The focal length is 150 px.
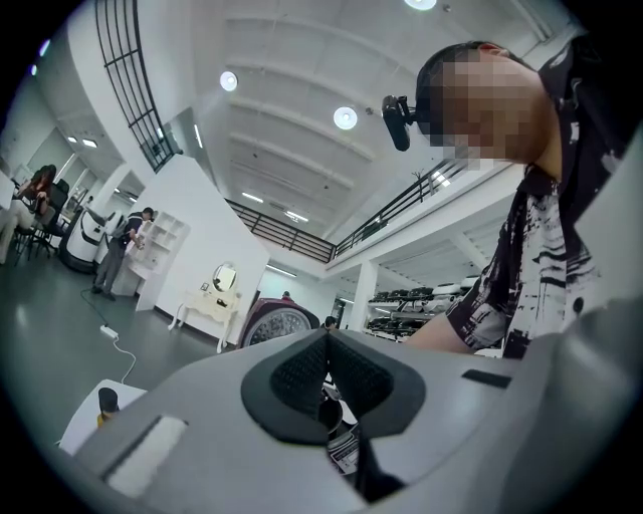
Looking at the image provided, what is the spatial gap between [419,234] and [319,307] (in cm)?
491.1

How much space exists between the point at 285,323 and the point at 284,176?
23.336 feet

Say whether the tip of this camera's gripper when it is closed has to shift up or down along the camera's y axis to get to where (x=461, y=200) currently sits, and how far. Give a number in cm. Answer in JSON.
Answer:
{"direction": "up", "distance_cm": 66.1}

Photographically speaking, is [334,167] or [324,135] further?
[334,167]

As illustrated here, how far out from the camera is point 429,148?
3.146m

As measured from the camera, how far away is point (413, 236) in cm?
189.4

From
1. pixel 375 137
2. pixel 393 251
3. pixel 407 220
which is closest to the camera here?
pixel 407 220

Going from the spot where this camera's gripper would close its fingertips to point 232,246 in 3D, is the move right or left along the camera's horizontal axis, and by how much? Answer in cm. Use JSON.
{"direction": "left", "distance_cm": 191.3}

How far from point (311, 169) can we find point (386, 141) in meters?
2.911

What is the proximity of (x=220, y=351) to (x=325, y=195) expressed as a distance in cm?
670.3

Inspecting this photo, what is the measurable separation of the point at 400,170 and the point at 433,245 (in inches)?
115.41

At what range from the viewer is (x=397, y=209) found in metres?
3.123

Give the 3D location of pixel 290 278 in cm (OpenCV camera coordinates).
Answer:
(-126.6, 90.7, 580.7)

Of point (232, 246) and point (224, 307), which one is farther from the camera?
point (232, 246)

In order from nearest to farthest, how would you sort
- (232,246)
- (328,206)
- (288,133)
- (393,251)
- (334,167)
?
(393,251), (232,246), (288,133), (334,167), (328,206)

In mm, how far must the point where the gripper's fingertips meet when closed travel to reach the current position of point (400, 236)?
2374

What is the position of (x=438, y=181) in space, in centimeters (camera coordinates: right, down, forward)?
(195.2, -126.2, 206.8)

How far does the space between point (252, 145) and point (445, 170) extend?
6.489 m

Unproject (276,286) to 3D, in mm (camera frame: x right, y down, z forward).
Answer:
(-1765, 1188, 5563)

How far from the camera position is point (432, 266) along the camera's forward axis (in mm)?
2767

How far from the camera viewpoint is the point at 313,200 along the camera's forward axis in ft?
23.629

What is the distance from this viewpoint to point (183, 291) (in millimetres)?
2243

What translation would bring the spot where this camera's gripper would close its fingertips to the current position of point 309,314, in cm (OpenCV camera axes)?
(-5.3, 14.8, 38.3)

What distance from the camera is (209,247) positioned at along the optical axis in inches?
107.49

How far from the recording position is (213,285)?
258.5 cm

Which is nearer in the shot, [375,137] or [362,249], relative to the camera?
[362,249]

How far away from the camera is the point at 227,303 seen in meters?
2.466
